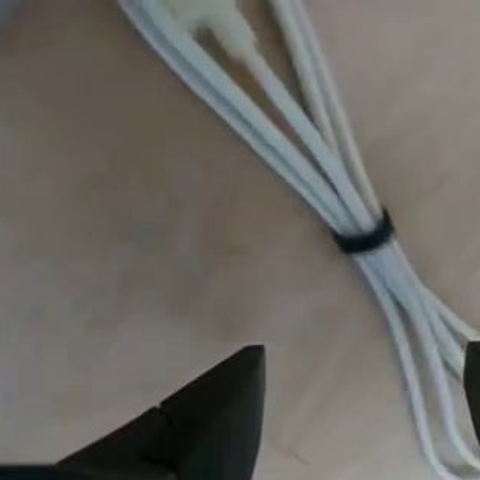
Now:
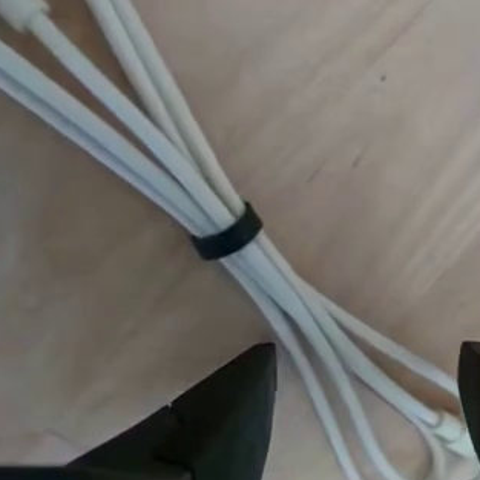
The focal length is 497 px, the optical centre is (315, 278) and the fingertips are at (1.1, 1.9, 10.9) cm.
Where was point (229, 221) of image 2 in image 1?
[369, 225]
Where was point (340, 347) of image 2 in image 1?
[438, 337]
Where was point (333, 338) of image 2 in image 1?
[434, 329]
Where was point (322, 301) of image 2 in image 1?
[431, 297]
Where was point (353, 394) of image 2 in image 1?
[444, 378]
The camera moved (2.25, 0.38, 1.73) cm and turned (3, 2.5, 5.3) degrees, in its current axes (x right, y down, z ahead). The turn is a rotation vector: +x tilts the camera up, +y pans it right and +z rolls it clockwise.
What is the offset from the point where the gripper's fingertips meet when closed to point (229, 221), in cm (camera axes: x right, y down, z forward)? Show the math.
In image 1: (369, 225)
Lens distortion: small
Without the rotation = (369, 225) rotated by (-3, -2.5, -5.3) degrees = (343, 248)
Disparity in x = 343 - 229 = 114 px
Pixels from centre = 343 - 315 = 28 px
Depth = (focal length * move right - pixels from centre * move ahead) / disparity = (497 * 2.25 - 28 * 1.73) / 114 = (1118.25 - 48.44) / 114 = 1069.81 / 114 = 9.4 cm
Right of the camera = (x - centre x) * depth / focal length = (229 - 315) * 9.4 / 497 = -1.6 cm
Down from the camera = (y - centre y) * depth / focal length = (221 - 278) * 9.4 / 497 = -1.1 cm
Offset = (right, down, depth) - fingertips = (-1.6, -1.1, 9.4) - (1.1, 1.9, 10.9) = (-2.7, -3.0, -1.5) cm
If I closed now, would that point be between the fingertips? no
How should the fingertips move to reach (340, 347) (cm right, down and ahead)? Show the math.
In image 1: (438, 337)
Lens distortion: small
Without the rotation = (438, 337) rotated by (-3, -2.5, -5.3) degrees = (422, 352)
Disparity in x = 422 - 340 = 82 px
Pixels from centre = 422 - 315 = 107 px
Depth = (focal length * move right - pixels from centre * move ahead) / disparity = (497 * 2.25 - 107 * 1.73) / 82 = (1118.25 - 185.11) / 82 = 933.14 / 82 = 11.4 cm
Right of the camera = (x - centre x) * depth / focal length = (340 - 315) * 11.4 / 497 = 0.6 cm
Down from the camera = (y - centre y) * depth / focal length = (347 - 278) * 11.4 / 497 = 1.6 cm
Offset = (right, down, depth) - fingertips = (0.6, 1.6, 11.4) - (1.1, 1.9, 10.9) = (-0.5, -0.3, 0.5) cm
If I closed now, would that point be between the fingertips? maybe
